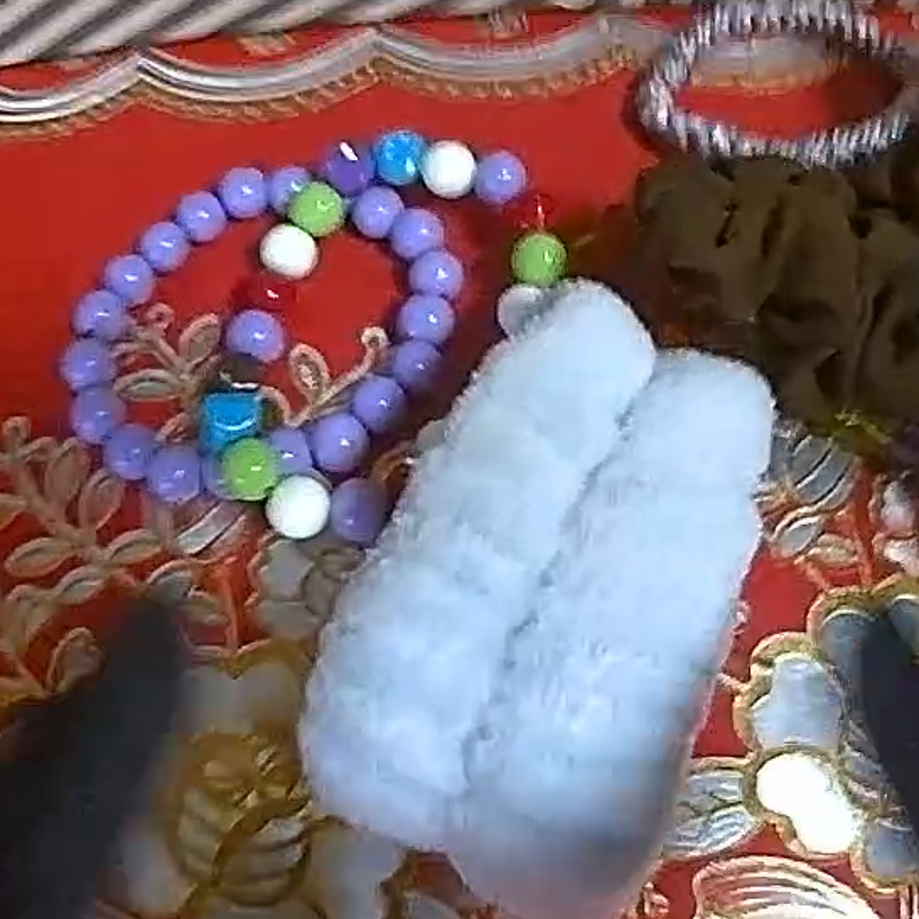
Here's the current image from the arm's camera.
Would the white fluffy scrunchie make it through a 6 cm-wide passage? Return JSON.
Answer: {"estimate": true}
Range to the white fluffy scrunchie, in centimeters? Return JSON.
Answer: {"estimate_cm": 12.1}
